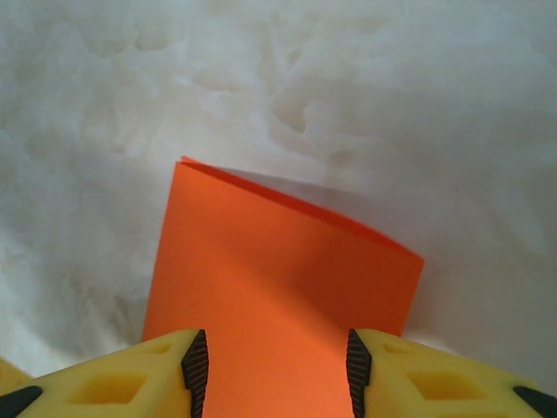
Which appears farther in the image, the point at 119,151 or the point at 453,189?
the point at 119,151

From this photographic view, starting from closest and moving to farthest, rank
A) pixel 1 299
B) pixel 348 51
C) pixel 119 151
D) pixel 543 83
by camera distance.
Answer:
pixel 543 83 → pixel 348 51 → pixel 119 151 → pixel 1 299

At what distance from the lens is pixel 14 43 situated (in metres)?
0.20

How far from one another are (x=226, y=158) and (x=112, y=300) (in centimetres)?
9.3

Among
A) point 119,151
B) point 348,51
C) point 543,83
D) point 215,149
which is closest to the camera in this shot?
point 543,83

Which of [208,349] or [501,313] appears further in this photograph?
[208,349]

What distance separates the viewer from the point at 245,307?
128 millimetres

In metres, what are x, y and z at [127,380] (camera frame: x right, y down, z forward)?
(-0.029, 0.033, 0.071)

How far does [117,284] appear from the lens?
0.559ft

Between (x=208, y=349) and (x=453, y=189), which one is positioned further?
(x=208, y=349)

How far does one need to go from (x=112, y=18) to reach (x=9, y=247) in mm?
153

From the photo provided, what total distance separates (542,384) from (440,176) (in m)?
0.05

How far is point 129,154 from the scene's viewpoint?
0.16 m

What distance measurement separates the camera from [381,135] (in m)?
0.10

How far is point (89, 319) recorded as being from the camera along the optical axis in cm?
18.4

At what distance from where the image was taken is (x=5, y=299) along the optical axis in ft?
0.76

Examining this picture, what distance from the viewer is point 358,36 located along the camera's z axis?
0.10 m

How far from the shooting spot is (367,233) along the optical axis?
106 millimetres

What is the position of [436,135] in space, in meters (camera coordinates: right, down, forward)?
(0.041, -0.019, 0.097)

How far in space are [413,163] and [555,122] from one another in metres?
0.03

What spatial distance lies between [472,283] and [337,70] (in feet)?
0.23

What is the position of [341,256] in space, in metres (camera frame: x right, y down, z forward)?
(0.018, 0.013, 0.108)
